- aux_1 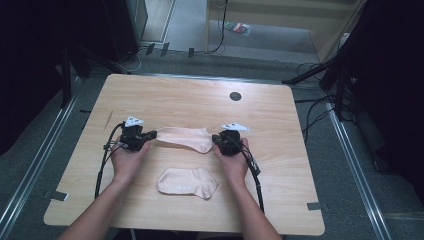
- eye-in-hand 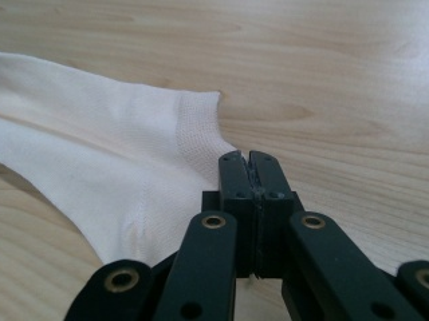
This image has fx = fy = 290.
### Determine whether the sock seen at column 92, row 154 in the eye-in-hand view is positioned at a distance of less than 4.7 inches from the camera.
No.

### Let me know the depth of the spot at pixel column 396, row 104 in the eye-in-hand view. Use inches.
About 5.6 inches.

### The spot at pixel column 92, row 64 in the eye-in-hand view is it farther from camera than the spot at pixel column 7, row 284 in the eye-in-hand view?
Yes.

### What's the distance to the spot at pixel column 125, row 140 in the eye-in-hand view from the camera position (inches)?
It's roughly 6.6 inches from the lens.

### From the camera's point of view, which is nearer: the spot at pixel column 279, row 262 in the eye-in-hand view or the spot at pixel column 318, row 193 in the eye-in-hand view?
The spot at pixel column 279, row 262 in the eye-in-hand view is closer to the camera.

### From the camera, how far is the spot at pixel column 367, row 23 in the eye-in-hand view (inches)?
That's 7.0 inches.

